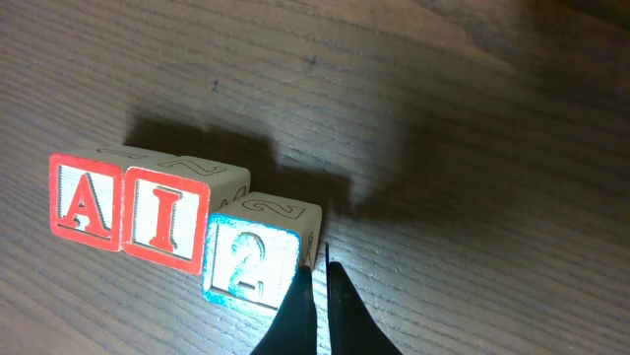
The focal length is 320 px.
Input: Quick sanity check: the spot at <546, 318> more than 9 inches out from the camera? Write 1 for yes and 0 for no.
Output: 0
Input: Say the depth of the spot at <109, 182>.
Output: ~4.0 inches.
Input: Camera-to-spot at <16, 87> range?
Output: ~5.6 inches.
Input: Could you estimate how far the spot at <395, 47> is from the camera?
Output: ~4.1 inches.
Input: Depth reading at the spot at <604, 144>?
Output: ~3.8 inches.
Input: distance camera the spot at <495, 148>
Output: ~4.0 inches.
Input: What's the depth to the spot at <220, 301>?
Output: ~3.9 inches.
Input: Find the distance between the spot at <604, 144> and the spot at <16, 87>.
Output: ~9.0 inches.
